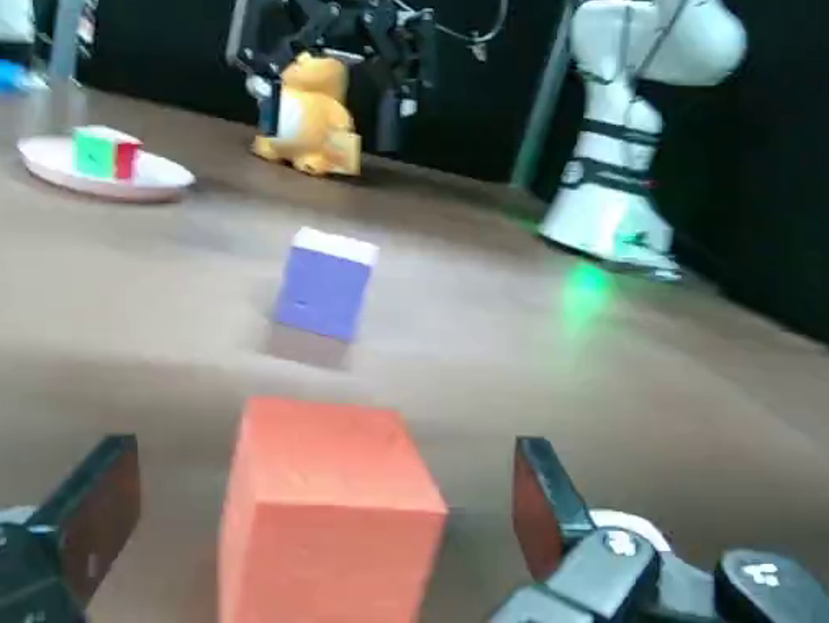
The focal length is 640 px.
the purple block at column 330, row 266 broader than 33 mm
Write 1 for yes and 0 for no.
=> 1
